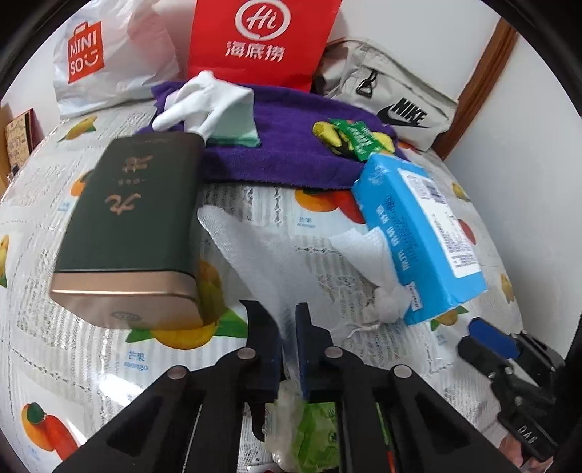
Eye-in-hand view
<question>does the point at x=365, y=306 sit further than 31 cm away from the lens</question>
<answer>no</answer>
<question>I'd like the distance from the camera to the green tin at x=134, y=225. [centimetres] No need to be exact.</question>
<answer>8</answer>
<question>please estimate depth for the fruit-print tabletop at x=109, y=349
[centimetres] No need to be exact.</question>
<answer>10</answer>
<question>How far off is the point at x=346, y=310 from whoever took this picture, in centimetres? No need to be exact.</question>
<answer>16</answer>
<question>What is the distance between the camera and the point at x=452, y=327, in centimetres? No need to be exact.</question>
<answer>18</answer>
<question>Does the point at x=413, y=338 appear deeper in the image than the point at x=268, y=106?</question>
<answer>no</answer>
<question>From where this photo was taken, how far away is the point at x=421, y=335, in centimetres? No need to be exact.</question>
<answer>17</answer>
